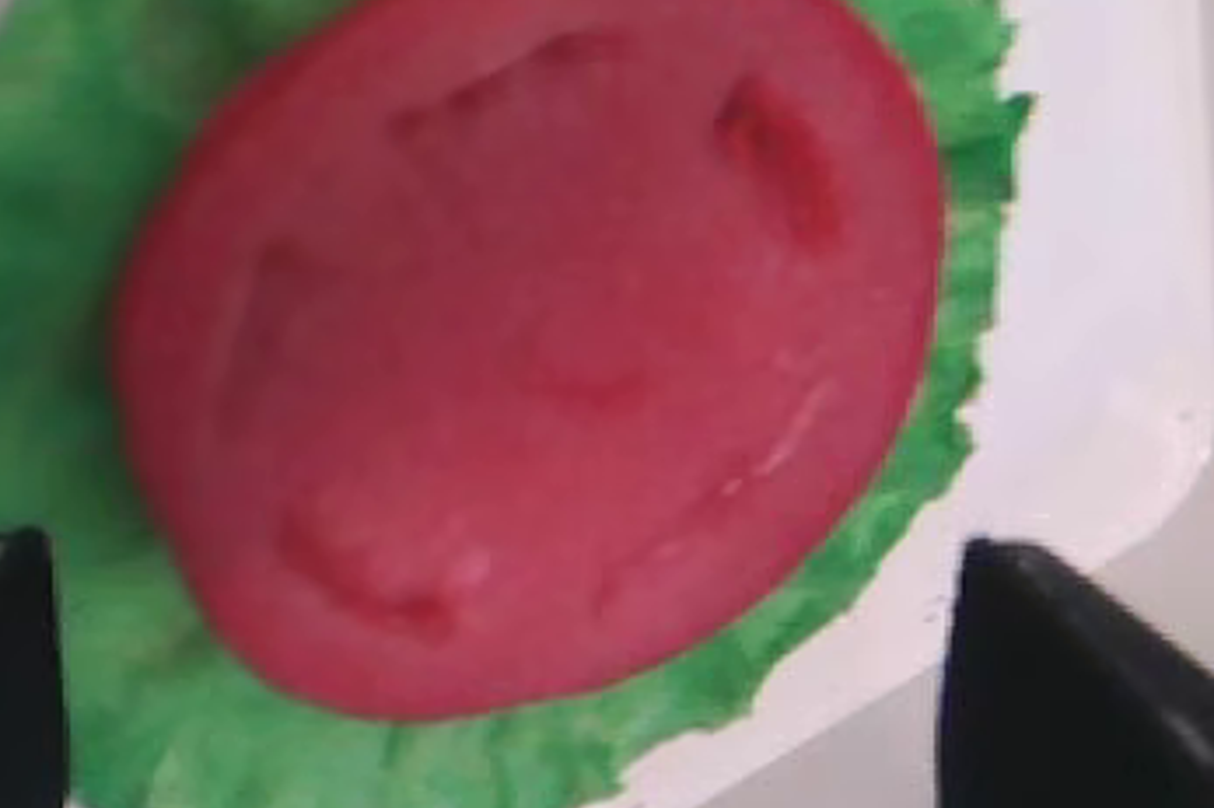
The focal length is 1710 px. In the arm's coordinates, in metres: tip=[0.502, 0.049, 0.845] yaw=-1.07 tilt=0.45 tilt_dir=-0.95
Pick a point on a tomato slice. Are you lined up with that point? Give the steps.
Tomato slice: at (526, 306)
Where the gripper would land: (347, 433)
Error right in the image ≈ 0.016 m
Error up in the image ≈ 0.009 m
Image right, in the arm's axes = (cos(yaw), sin(yaw)) = (cos(-1.07), sin(-1.07)) = (0.480, -0.877)
Image up, in the arm's axes = (-sin(yaw), cos(yaw)) = (0.877, 0.480)
Move = error right × image right + error up × image up = 0.016 × (0.480, -0.877) + 0.009 × (0.877, 0.480) = (0.016, -0.010) m
Goal = tip + move = (0.502, 0.049) + (0.016, -0.010) = (0.518, 0.039) m
Length of the move = √(0.016² + (-0.010)²) = 0.019 m
Lined up (within 0.02 m)? 0.019 < 0.02, so yes
